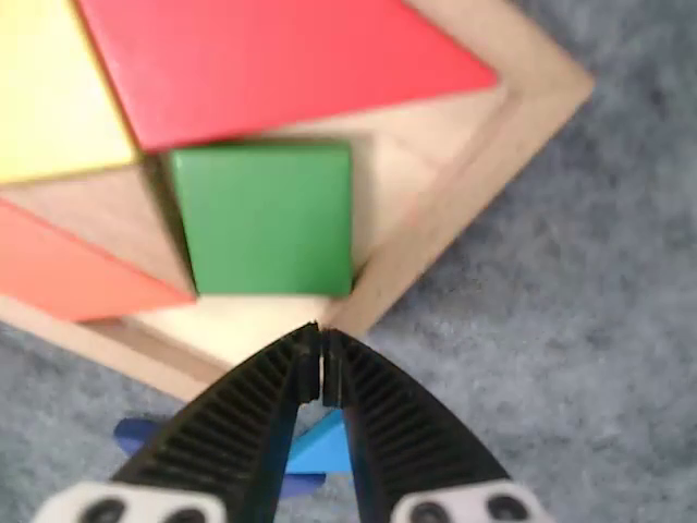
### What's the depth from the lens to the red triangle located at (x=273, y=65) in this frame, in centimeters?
9 cm.

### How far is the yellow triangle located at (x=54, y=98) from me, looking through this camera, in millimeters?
94 mm.

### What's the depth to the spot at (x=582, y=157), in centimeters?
11 cm.

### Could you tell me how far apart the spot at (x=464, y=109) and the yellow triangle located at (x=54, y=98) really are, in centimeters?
8 cm.

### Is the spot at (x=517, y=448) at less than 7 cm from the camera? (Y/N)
N.

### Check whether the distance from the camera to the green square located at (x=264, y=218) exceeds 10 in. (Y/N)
N.

